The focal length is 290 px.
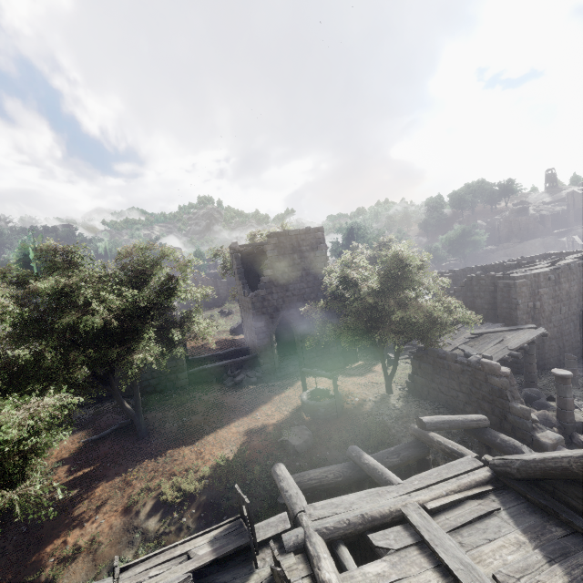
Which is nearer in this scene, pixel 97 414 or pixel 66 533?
pixel 66 533

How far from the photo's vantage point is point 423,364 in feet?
46.3

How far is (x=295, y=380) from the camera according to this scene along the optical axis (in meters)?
17.4

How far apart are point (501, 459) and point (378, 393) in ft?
27.7

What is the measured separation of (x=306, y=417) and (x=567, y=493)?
382 inches

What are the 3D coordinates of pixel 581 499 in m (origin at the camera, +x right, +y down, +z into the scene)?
(5.08, 3.64, 5.10)

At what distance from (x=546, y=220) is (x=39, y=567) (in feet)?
354

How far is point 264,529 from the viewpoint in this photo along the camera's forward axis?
18.5ft

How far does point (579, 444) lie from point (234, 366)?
17311mm

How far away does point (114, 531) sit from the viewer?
28.8ft

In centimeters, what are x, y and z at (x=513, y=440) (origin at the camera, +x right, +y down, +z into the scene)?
(659, 443, 866)

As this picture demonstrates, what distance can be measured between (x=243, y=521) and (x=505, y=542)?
471 cm

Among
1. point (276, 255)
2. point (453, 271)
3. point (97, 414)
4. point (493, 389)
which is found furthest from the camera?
point (453, 271)

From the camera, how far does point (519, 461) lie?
5.91 metres

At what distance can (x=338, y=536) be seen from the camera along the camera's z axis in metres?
5.45

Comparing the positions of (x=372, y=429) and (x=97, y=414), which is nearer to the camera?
(x=372, y=429)

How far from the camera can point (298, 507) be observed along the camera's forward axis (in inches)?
237

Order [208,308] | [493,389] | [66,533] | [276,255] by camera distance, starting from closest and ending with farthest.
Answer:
[66,533] → [493,389] → [276,255] → [208,308]

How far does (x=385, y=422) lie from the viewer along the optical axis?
12664mm

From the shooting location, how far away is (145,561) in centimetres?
504

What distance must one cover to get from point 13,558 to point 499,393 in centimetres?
1613

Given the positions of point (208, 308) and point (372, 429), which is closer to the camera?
point (372, 429)

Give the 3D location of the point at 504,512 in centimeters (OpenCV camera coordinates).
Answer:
(414, 430, 568)
